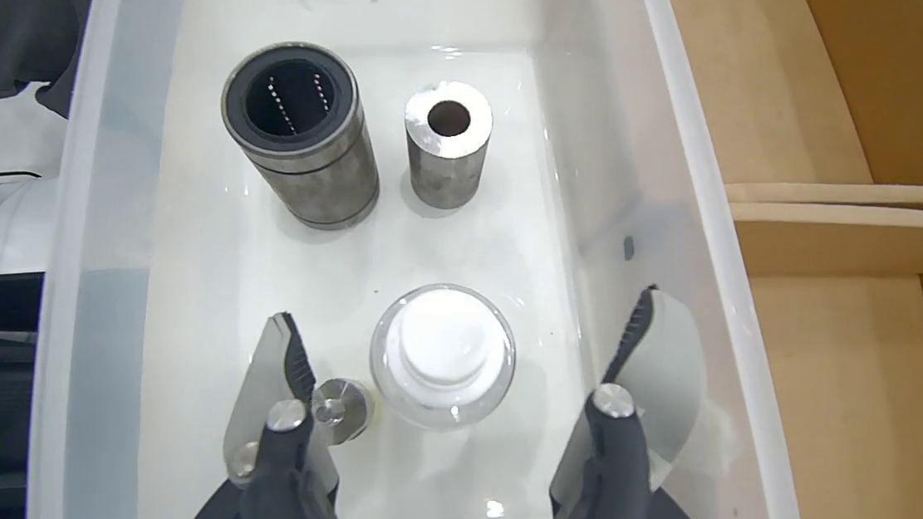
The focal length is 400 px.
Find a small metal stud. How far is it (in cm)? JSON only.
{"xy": [344, 406], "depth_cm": 14.9}
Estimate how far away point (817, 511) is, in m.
0.194
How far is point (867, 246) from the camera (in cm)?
17.7
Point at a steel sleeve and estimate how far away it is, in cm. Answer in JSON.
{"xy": [446, 149], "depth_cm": 16.9}
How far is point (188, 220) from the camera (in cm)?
17.7
